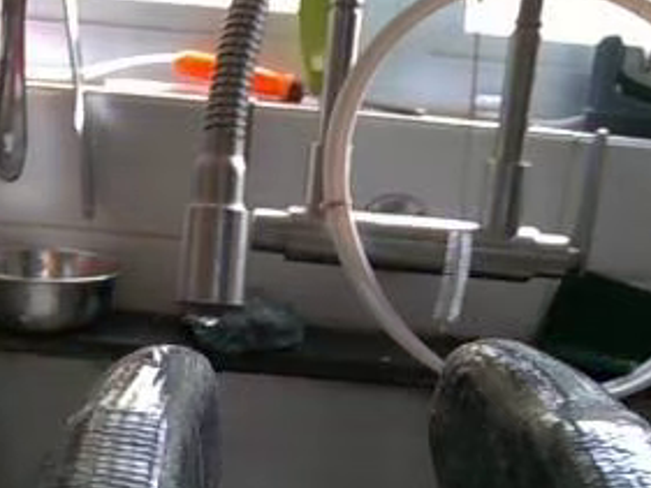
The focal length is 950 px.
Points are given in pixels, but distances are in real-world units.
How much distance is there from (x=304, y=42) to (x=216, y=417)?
17.11 inches

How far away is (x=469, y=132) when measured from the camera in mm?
540

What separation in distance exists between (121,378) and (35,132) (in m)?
0.470

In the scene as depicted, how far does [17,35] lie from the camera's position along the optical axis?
502mm

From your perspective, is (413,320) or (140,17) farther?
(140,17)

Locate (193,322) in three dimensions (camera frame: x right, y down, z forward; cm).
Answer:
(-7.3, 4.3, 50.2)

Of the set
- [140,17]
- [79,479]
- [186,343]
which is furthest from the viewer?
[140,17]

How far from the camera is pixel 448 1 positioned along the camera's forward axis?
1.590 ft

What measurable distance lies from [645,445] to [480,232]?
1.416ft

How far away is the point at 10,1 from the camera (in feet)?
1.642

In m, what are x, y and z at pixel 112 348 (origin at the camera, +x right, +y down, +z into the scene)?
(-0.116, 0.056, 0.491)

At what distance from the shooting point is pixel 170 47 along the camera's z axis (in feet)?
1.916

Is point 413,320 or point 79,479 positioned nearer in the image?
point 79,479

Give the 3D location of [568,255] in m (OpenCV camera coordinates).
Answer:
(0.130, 0.007, 0.505)

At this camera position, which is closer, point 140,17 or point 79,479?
point 79,479

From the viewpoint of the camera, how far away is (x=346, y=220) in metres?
0.481

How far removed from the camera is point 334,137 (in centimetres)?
48.2

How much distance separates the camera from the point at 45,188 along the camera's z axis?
0.527 meters

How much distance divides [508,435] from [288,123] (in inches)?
17.81

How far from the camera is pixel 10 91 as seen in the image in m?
0.504

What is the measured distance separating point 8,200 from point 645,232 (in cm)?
36.9

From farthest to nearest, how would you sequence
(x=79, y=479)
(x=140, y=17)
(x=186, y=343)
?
(x=140, y=17) > (x=186, y=343) > (x=79, y=479)

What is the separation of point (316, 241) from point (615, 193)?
0.180m
